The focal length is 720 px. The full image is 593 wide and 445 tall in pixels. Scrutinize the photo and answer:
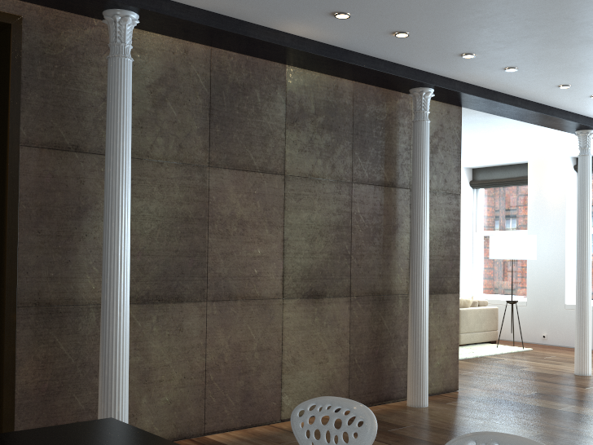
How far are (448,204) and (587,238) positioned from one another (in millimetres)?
2259

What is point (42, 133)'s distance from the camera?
4.68 m

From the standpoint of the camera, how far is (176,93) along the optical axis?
17.4 ft

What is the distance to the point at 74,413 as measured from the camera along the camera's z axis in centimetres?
474

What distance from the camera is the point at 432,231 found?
705cm

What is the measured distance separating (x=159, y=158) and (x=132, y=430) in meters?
2.97

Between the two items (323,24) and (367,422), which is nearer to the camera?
(367,422)

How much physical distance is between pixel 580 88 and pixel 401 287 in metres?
2.56

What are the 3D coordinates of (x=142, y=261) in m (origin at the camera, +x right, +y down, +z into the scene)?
(-1.07, 0.27, 5.08)

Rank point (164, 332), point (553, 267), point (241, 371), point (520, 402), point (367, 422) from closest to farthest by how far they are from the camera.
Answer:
point (367, 422) → point (164, 332) → point (241, 371) → point (520, 402) → point (553, 267)

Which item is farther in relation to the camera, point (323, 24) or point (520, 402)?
point (520, 402)

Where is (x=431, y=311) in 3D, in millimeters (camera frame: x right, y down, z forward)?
(1322, 874, 7007)

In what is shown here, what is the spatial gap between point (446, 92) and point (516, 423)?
3027 mm

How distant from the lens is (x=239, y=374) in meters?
5.57

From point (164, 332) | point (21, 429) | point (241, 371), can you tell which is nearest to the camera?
point (21, 429)

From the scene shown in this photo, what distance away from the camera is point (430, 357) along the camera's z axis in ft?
22.9

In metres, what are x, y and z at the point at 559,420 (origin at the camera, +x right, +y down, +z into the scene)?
(2.20, 1.66, 5.91)

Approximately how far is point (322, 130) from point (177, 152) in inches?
55.8

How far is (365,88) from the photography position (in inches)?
256

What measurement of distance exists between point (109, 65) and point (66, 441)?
2.97 m

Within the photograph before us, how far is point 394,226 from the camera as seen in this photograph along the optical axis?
264 inches

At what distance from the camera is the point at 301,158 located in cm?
602

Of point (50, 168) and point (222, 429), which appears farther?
point (222, 429)
